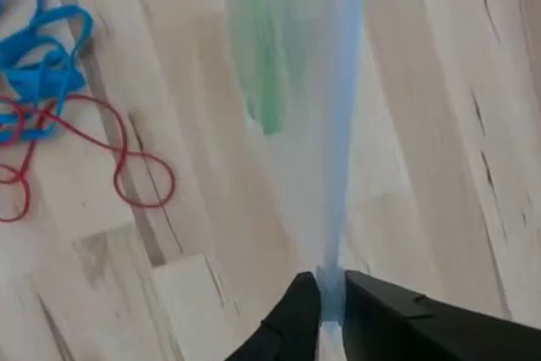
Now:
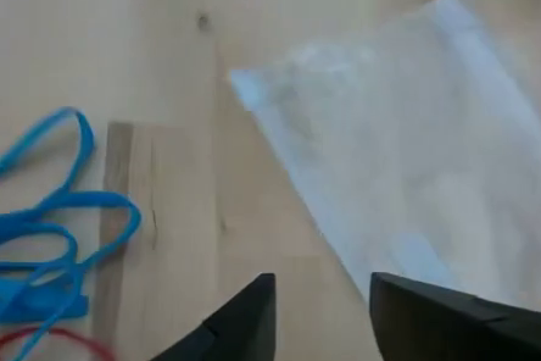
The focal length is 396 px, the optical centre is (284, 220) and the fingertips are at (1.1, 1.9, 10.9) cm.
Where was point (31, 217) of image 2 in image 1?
[30, 34]
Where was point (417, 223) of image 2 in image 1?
out of view
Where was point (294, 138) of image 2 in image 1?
out of view
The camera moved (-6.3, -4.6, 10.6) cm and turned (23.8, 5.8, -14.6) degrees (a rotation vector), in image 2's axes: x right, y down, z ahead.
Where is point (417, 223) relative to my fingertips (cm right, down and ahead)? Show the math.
Same point in image 1: out of view, so can't triangulate
Depth: about 18.4 cm
Right of the camera = (x - centre x) * depth / focal length = (417 - 284) * 18.4 / 396 = 6.2 cm
Down from the camera = (y - centre y) * depth / focal length = (223 - 220) * 18.4 / 396 = 0.1 cm
Offset = (right, down, depth) - fingertips = (6.2, 0.1, 18.4) - (1.1, 1.9, 10.9) = (5.1, -1.8, 7.5) cm
Is that point where the fingertips would close? no
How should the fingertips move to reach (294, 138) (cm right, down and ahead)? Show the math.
Same point in image 1: out of view, so can't triangulate
Depth: about 18.1 cm
Right of the camera = (x - centre x) * depth / focal length = (294 - 284) * 18.1 / 396 = 0.5 cm
Down from the camera = (y - centre y) * depth / focal length = (138 - 220) * 18.1 / 396 = -3.7 cm
Offset = (right, down, depth) - fingertips = (0.5, -3.7, 18.1) - (1.1, 1.9, 10.9) = (-0.6, -5.6, 7.2) cm
Is that point where the fingertips would close? no
